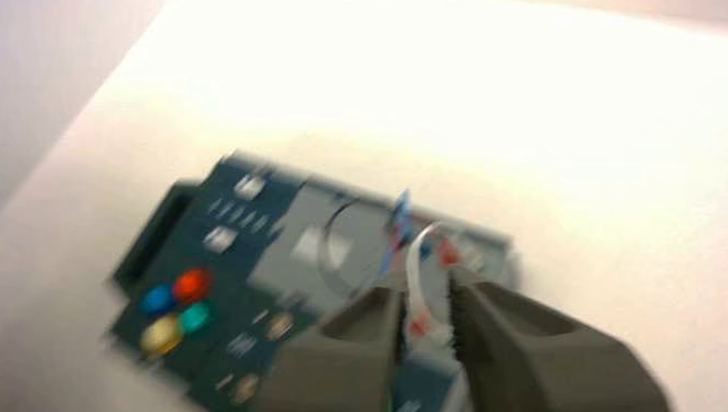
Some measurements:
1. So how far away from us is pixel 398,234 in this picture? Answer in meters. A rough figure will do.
0.40 m.
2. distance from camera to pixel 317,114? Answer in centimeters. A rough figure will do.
The camera is 61 cm from pixel 317,114.
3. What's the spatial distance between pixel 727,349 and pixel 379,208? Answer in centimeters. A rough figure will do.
That's roughly 31 cm.
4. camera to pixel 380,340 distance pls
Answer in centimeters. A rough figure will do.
Its depth is about 9 cm.
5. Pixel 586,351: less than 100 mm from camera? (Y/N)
Y
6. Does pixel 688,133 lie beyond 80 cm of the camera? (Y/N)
N
